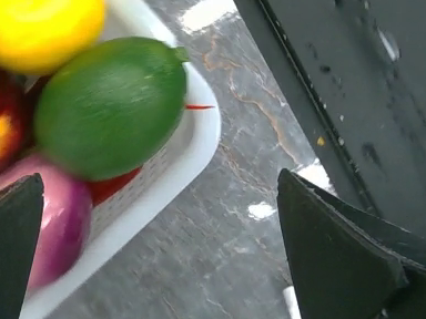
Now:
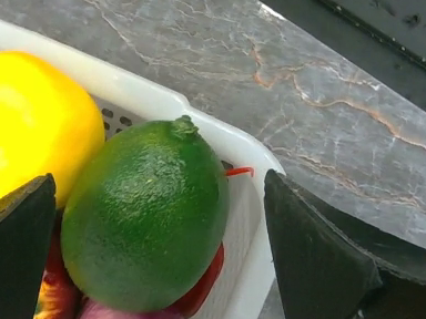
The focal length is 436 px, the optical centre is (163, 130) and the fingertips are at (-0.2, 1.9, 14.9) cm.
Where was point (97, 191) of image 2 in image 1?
[95, 70]
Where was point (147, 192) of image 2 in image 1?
[139, 86]
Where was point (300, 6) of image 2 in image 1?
[258, 21]
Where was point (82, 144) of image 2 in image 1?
[89, 33]
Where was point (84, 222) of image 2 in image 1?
[74, 89]
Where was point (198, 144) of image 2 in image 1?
[183, 71]
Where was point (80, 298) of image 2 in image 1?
[25, 150]
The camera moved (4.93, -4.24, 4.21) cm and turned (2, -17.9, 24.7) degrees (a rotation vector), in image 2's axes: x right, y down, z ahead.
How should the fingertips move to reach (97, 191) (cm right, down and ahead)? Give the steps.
In image 1: (95, 70)
Lens distortion: small
Without the rotation = (95, 70) rotated by (-2, 17.9, -24.7) degrees = (213, 90)
Disparity in x = 213 − 97 = 116 px
Pixels from centre = 213 − 163 = 50 px
Depth = (focal length × move right − pixels from centre × move ahead) / disparity = (436 × 4.93 − 50 × 4.21) / 116 = (2149.48 − 210.5) / 116 = 1938.98 / 116 = 16.7 cm
Right of the camera = (x − centre x) × depth / focal length = (97 − 163) × 16.7 / 436 = -2.5 cm
Down from the camera = (y − centre y) × depth / focal length = (191 − 130) × 16.7 / 436 = 2.3 cm
Offset = (right, down, depth) − fingertips = (-2.5, 2.3, 16.7) − (-0.2, 1.9, 14.9) = (-2.3, 0.4, 1.8) cm
Between the fingers? maybe
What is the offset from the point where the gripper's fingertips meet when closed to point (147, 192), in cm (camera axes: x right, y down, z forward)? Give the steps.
In image 1: (139, 86)
Lens distortion: small
Without the rotation = (139, 86) rotated by (-2, 17.9, -24.7) degrees = (260, 85)
Disparity in x = 260 − 147 = 113 px
Pixels from centre = 260 − 163 = 97 px
Depth = (focal length × move right − pixels from centre × move ahead) / disparity = (436 × 4.93 − 97 × 4.21) / 113 = (2149.48 − 408.37) / 113 = 1741.11 / 113 = 15.4 cm
Right of the camera = (x − centre x) × depth / focal length = (147 − 163) × 15.4 / 436 = -0.6 cm
Down from the camera = (y − centre y) × depth / focal length = (192 − 130) × 15.4 / 436 = 2.2 cm
Offset = (right, down, depth) − fingertips = (-0.6, 2.2, 15.4) − (-0.2, 1.9, 14.9) = (-0.4, 0.3, 0.5) cm
Between the fingers? yes
